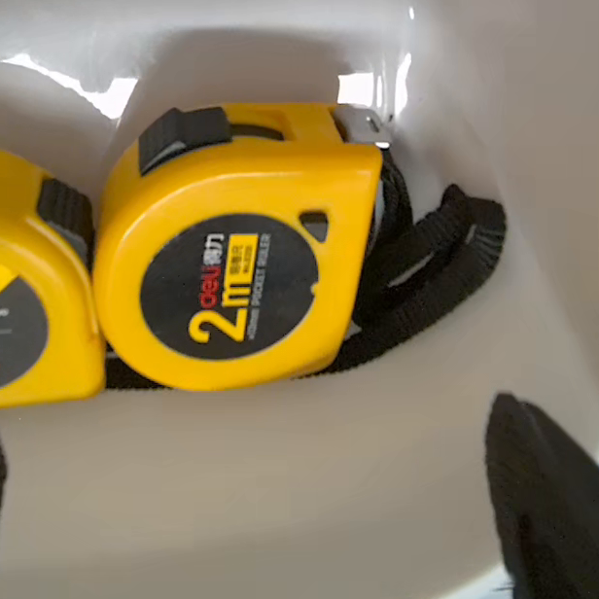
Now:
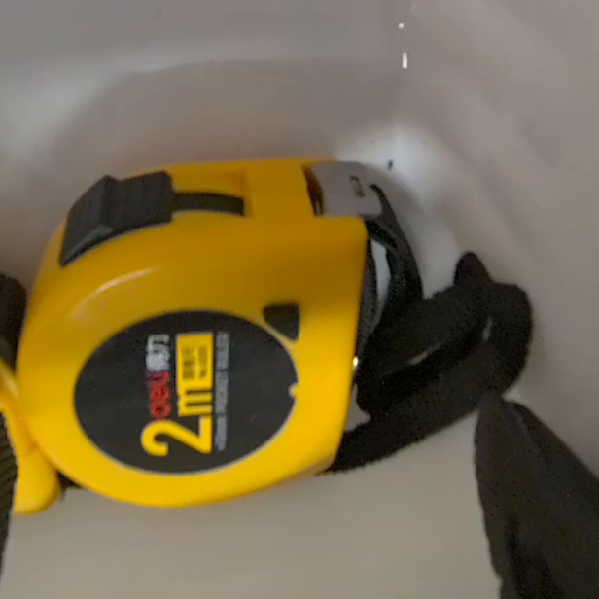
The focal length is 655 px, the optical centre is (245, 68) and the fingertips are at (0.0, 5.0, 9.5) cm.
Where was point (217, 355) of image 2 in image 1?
[259, 253]
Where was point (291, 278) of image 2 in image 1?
[323, 190]
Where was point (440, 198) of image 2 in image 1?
[433, 141]
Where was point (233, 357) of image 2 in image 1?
[271, 256]
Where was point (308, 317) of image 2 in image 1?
[334, 223]
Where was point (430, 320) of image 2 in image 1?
[419, 239]
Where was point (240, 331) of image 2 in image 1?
[280, 233]
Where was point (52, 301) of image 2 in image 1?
[131, 203]
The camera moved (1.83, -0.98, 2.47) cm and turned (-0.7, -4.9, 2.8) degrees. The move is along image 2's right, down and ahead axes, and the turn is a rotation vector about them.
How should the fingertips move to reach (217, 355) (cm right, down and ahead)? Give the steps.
Match in image 1: (259, 253)
Lens distortion: small
Corrected for the turn = (259, 253) rotated by (0.7, 4.9, -2.8) degrees = (324, 243)
Shift in y = 243 − 355 = -112 px
Pixels from centre = 243 − 68 = 175 px
Depth = (focal length × move down − pixels from centre × move ahead) ÷ shift = (655 × (-0.98) − 175 × 2.47) ÷ (-112) = (-641.9 − 432.25) ÷ (-112) = -1074.15 ÷ (-112) = 9.6 cm
Right of the camera ≈ -0.4 cm
Down from the camera ≈ 3.9 cm
From the fingertips = (right, down, depth) − fingertips = (-0.4, 3.9, 9.6) − (0.0, 5.0, 9.5) = (-0.4, -1.1, 0.1) cm
Would the fingertips close on that exact spot? maybe
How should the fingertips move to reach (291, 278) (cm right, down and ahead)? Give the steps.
Match in image 1: (323, 190)
Lens distortion: small
Corrected for the turn = (323, 190) rotated by (0.7, 4.9, -2.8) degrees = (386, 178)
Shift in y = 178 − 278 = -100 px
Pixels from centre = 178 − 68 = 110 px
Depth = (focal length × move down − pixels from centre × move ahead) ÷ shift = (655 × (-0.98) − 110 × 2.47) ÷ (-100) = (-641.9 − 271.7) ÷ (-100) = -913.6 ÷ (-100) = 9.1 cm
Right of the camera ≈ 0.6 cm
Down from the camera ≈ 2.7 cm
From the fingertips = (right, down, depth) − fingertips = (0.6, 2.7, 9.1) − (0.0, 5.0, 9.5) = (0.6, -2.3, -0.4) cm
Would the fingertips close on that exact spot? no
